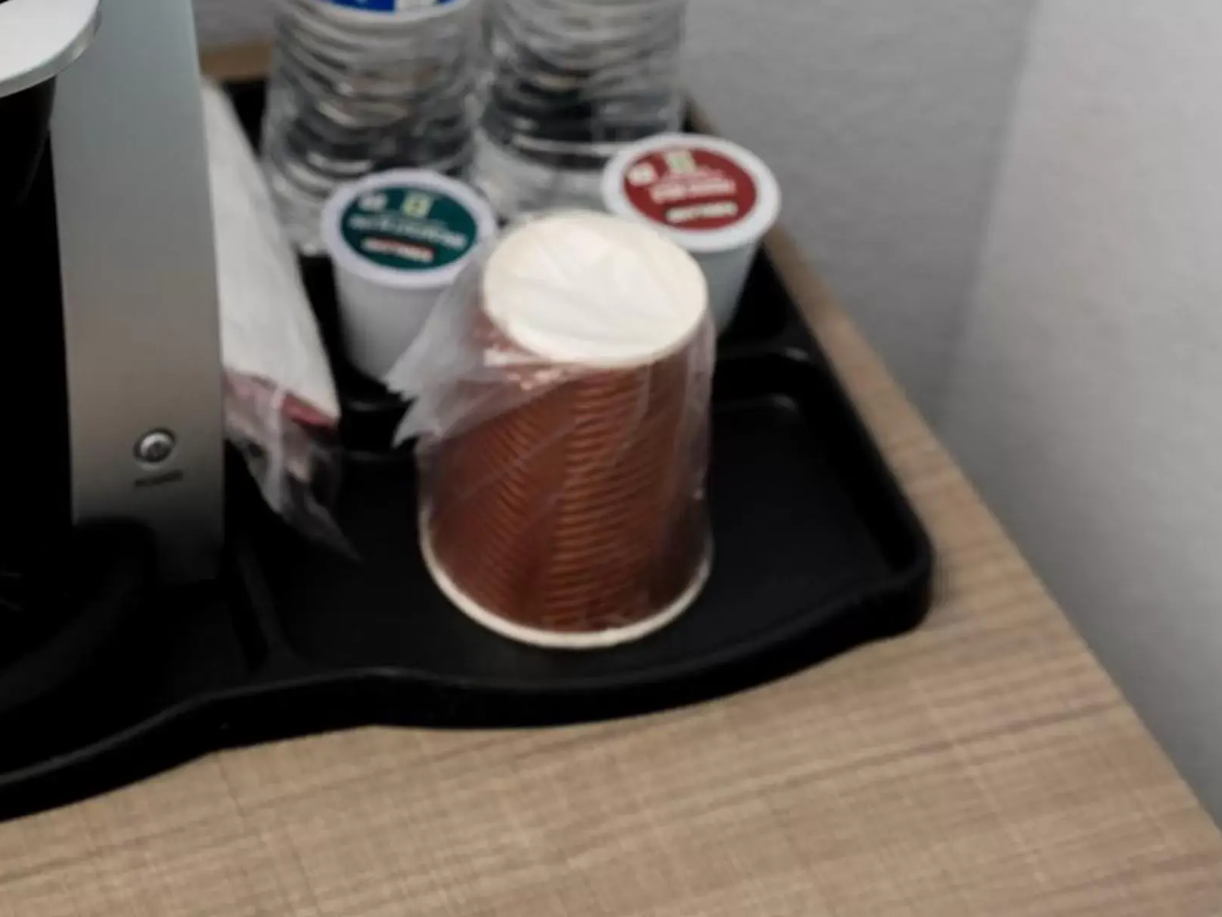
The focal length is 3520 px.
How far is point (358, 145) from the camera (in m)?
1.100
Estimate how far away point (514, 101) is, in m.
1.122
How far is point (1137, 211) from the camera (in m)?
1.184
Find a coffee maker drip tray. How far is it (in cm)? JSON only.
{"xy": [250, 638], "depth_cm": 92.8}
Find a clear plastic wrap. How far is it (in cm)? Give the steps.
Position in the image: (268, 340)
Opposite edges: (213, 84), (314, 537)
Apparent span = √((314 - 213)² + (537 - 84)²) = 464 px
Physical span ≈ 12.9 cm
Distance from the camera = focal length × physical span / apparent span = 3520 × 12.9 / 464 = 97.9 cm
